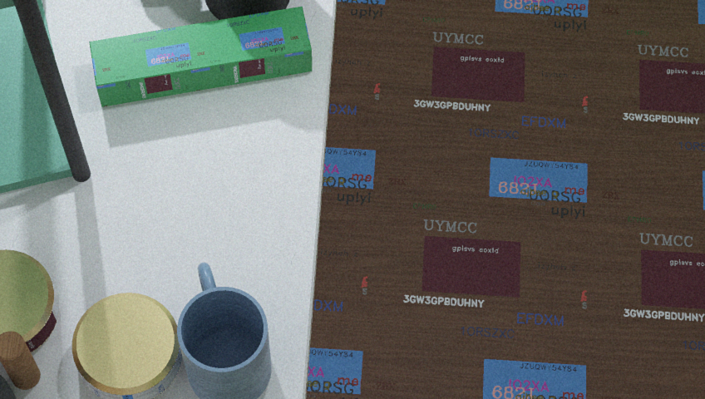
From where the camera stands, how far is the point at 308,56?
1398mm

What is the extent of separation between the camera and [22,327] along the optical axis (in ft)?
4.221

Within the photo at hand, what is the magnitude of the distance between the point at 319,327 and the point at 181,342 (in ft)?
3.015

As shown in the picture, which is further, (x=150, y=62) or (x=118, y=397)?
(x=150, y=62)

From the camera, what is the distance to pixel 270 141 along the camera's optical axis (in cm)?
139.5

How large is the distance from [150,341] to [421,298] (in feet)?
2.963

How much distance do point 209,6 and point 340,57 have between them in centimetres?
86.4

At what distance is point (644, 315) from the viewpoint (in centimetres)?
214.6

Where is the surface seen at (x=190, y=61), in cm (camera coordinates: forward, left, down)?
(138.1, 13.7, -11.7)

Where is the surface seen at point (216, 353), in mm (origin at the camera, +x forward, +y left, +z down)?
(1313, 109, 124)

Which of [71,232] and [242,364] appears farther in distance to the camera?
[71,232]

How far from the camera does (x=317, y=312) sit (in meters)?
2.141

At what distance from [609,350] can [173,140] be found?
2.997ft

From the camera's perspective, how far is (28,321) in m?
1.289

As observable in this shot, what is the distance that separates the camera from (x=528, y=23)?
232.3 cm

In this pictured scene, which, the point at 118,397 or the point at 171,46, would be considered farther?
the point at 171,46

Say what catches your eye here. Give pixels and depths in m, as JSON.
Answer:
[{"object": "box", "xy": [201, 56], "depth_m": 1.383}, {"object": "cylinder", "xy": [18, 361], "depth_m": 1.241}]

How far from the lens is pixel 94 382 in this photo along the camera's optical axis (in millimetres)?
1271
